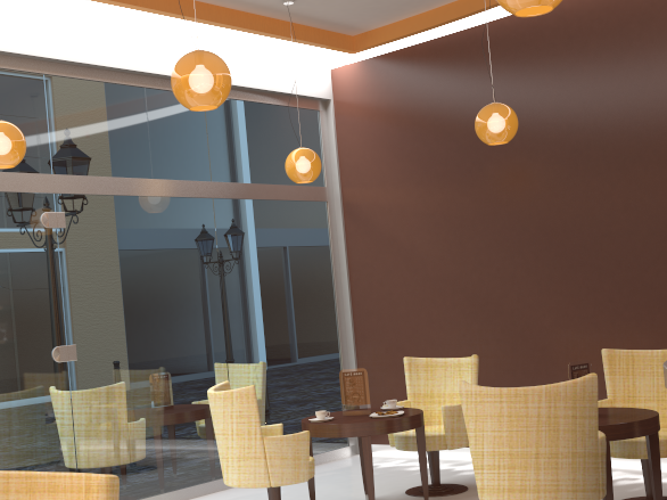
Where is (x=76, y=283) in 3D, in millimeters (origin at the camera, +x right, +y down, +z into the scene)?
(-1942, 249, 7547)

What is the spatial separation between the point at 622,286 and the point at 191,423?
143 inches

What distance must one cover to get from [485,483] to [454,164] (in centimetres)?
430

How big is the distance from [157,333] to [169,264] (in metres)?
0.58

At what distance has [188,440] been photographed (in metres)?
8.23

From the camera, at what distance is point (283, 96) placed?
9591 mm

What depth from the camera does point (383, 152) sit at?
9.66 m

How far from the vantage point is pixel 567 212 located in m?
8.38

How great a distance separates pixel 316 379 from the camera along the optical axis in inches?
376

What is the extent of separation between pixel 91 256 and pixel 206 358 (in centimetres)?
142

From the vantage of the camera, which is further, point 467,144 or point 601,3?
point 467,144

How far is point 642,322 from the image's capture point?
7.91m

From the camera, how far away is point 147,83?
8.30 metres

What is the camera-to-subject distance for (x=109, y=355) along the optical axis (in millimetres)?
7711

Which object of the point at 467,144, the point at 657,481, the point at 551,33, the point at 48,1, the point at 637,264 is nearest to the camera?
the point at 657,481

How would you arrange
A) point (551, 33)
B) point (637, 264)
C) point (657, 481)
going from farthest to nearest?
point (551, 33)
point (637, 264)
point (657, 481)

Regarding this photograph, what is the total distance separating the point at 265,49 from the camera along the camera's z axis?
934cm

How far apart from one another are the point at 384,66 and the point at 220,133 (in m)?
1.79

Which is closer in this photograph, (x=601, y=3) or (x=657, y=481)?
(x=657, y=481)

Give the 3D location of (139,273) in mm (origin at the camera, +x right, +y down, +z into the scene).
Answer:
(-1557, 192, 8028)

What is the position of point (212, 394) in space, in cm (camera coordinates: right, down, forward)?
(-80, 95, 661)

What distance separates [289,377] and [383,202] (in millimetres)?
1892

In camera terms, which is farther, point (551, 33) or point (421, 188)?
point (421, 188)
